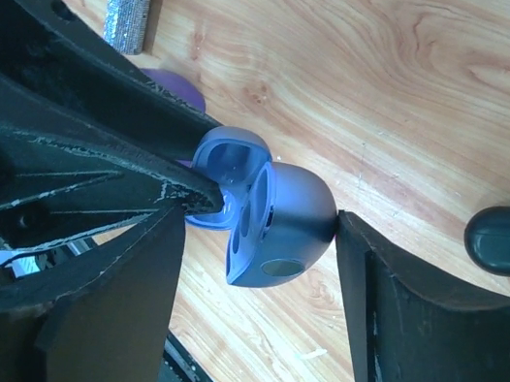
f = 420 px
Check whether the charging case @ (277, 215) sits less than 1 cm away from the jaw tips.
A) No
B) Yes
A
